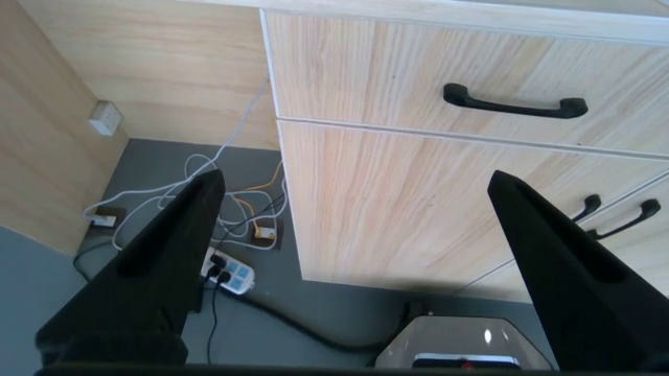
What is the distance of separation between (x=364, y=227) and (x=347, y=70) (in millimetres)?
347

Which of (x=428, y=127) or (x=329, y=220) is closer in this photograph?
(x=428, y=127)

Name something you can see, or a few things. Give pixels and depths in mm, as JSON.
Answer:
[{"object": "drawers", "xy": [419, 72], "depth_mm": 292}]

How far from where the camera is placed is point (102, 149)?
1.054 m

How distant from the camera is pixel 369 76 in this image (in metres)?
0.300

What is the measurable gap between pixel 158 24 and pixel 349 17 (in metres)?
0.719

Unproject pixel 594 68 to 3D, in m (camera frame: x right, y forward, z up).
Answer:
(0.209, 0.278, 0.098)

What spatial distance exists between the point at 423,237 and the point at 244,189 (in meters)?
0.670

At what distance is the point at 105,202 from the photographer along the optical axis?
1.051m

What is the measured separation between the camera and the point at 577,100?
306mm

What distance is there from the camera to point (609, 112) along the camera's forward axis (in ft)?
1.048

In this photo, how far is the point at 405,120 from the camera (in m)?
0.349

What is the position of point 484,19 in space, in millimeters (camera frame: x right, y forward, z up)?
(106, 244, 121)

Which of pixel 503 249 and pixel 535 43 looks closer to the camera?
pixel 535 43

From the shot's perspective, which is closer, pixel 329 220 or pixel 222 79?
pixel 329 220

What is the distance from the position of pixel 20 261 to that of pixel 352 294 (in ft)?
3.118

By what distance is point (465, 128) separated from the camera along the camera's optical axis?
1.163ft

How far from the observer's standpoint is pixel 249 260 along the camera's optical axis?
3.348 feet
